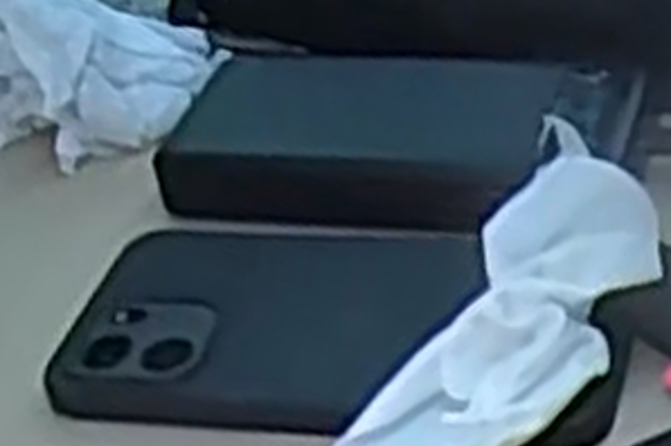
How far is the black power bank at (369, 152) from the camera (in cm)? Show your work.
Opposite edges: (166, 135), (625, 152)
Real size ≈ 15.2 cm
Apparent size = √((625 - 166)² + (152 - 135)²) = 459 px
Focal length ≈ 1800 px
Distance from the camera = focal length · real size / apparent size = 1800 · 15.2 / 459 = 59.6 cm
